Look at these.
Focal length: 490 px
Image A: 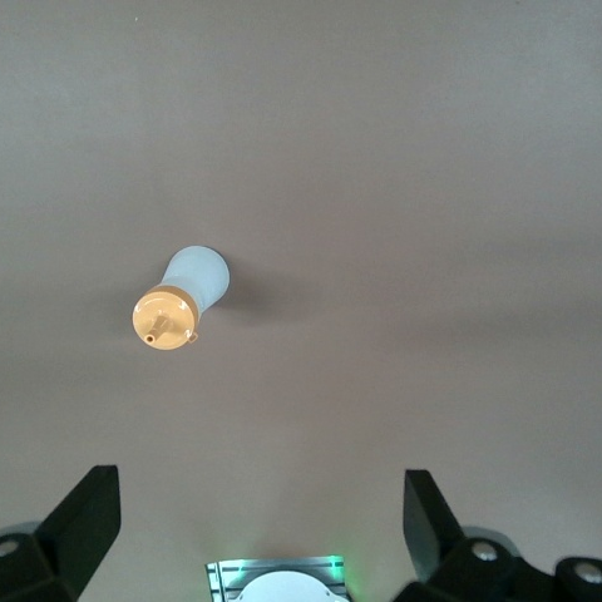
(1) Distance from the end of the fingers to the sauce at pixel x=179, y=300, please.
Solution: About 266 mm.
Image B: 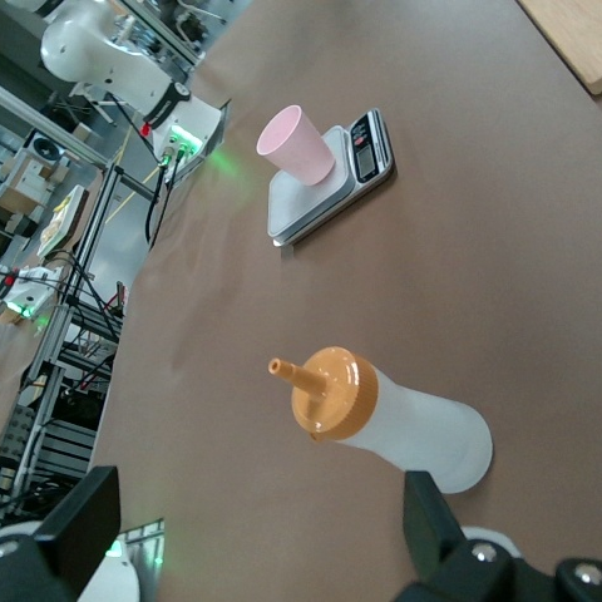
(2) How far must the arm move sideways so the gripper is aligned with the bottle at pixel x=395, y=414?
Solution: Right 70 mm.
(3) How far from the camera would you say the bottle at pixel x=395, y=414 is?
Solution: About 286 mm.
